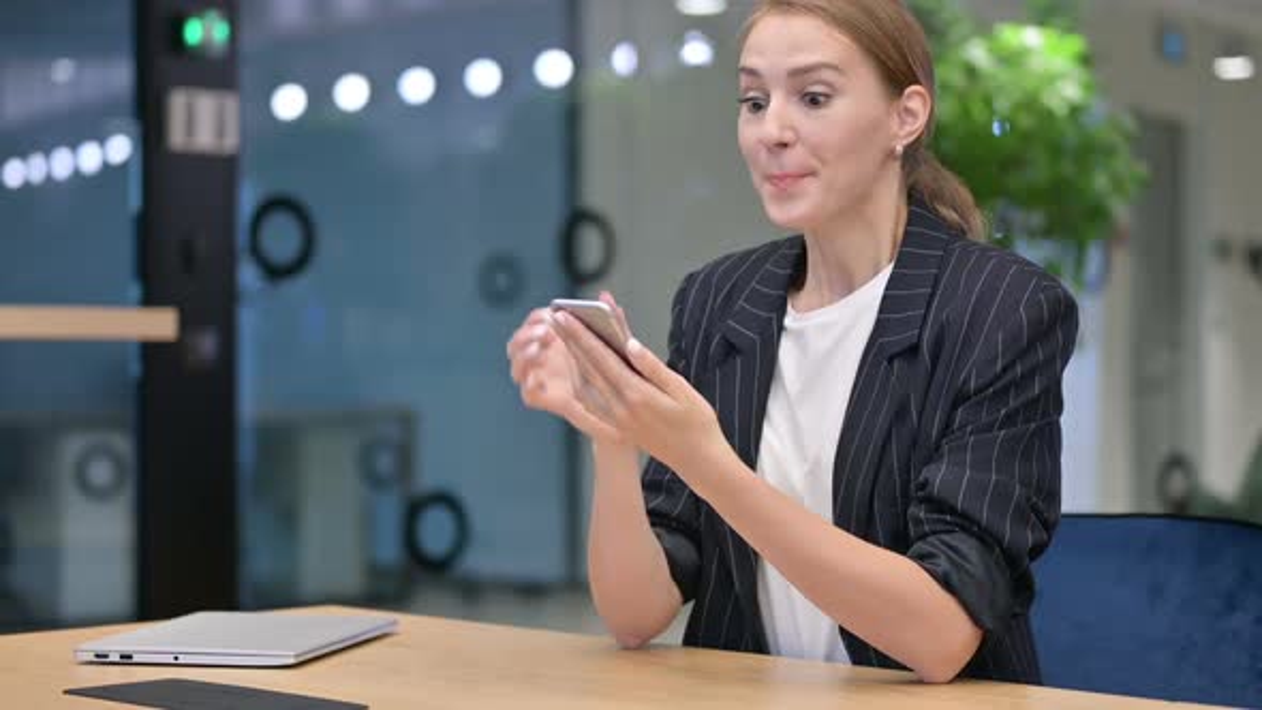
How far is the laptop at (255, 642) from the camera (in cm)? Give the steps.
Endpoints: (92, 640), (377, 638)
Actual size ≈ 23.0 cm
Apparent size = √((377 − 92)² + (640 − 638)²) = 285 px
Focal length ≈ 3020 px
Depth = focal length × actual size / apparent size = 3020 × 23.0 / 285 = 243.7 cm
